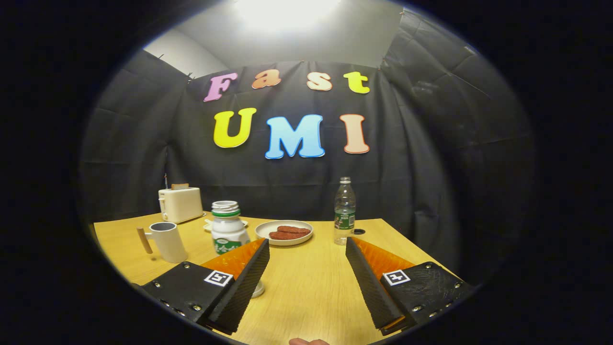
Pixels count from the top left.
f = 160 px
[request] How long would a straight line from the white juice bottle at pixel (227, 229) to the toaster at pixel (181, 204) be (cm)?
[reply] around 60.4cm
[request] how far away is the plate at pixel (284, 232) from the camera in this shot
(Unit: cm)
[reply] around 49.6cm
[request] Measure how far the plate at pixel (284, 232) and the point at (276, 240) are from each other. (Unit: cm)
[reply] around 9.2cm
